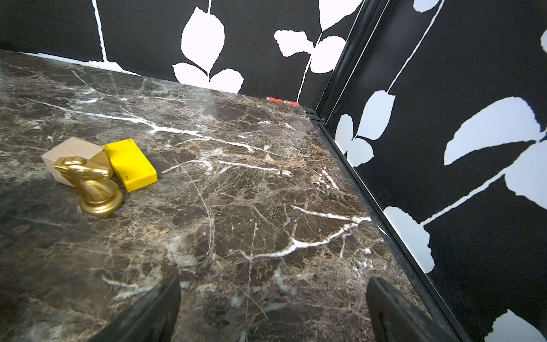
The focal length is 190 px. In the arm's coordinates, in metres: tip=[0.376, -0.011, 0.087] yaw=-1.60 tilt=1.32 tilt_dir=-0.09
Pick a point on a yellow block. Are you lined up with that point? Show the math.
Yellow block: pixel (132, 166)
Going straight down, the gripper lands at: (246, 327)
Offset right in the picture: about -0.132 m
Offset up in the picture: about 0.112 m
Picture right, in the arm's axes = (cos(yaw), sin(yaw)) = (cos(-1.60), sin(-1.60)) = (-0.029, -1.000)
Picture up, in the arm's axes = (-sin(yaw), cos(yaw)) = (1.000, -0.029)
Move = offset right * picture right + offset up * picture up = -0.132 * (-0.029, -1.000) + 0.112 * (1.000, -0.029) = (0.116, 0.129) m
Target = tip + move = (0.376, -0.011) + (0.116, 0.129) = (0.492, 0.118) m
Distance to move = sqrt(0.116^2 + 0.129^2) = 0.173 m
Lined up (within 0.02 m)? 0.173 >= 0.02, so no
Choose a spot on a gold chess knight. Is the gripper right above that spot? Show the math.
Gold chess knight: pixel (90, 176)
Going straight down, the gripper lands at: (246, 327)
Offset right in the picture: about -0.137 m
Offset up in the picture: about 0.071 m
Picture right, in the arm's axes = (cos(yaw), sin(yaw)) = (cos(-1.60), sin(-1.60)) = (-0.029, -1.000)
Picture up, in the arm's axes = (-sin(yaw), cos(yaw)) = (1.000, -0.029)
Move = offset right * picture right + offset up * picture up = -0.137 * (-0.029, -1.000) + 0.071 * (1.000, -0.029) = (0.075, 0.135) m
Target = tip + move = (0.376, -0.011) + (0.075, 0.135) = (0.451, 0.124) m
Distance to move = sqrt(0.075^2 + 0.135^2) = 0.154 m
Lined up (within 0.02 m)? 0.154 >= 0.02, so no
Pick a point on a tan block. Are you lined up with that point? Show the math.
Tan block: pixel (73, 147)
Going straight down, the gripper lands at: (246, 327)
Offset right in the picture: about -0.175 m
Offset up in the picture: about 0.105 m
Picture right, in the arm's axes = (cos(yaw), sin(yaw)) = (cos(-1.60), sin(-1.60)) = (-0.029, -1.000)
Picture up, in the arm's axes = (-sin(yaw), cos(yaw)) = (1.000, -0.029)
Move = offset right * picture right + offset up * picture up = -0.175 * (-0.029, -1.000) + 0.105 * (1.000, -0.029) = (0.110, 0.172) m
Target = tip + move = (0.376, -0.011) + (0.110, 0.172) = (0.486, 0.161) m
Distance to move = sqrt(0.110^2 + 0.172^2) = 0.204 m
Lined up (within 0.02 m)? 0.204 >= 0.02, so no
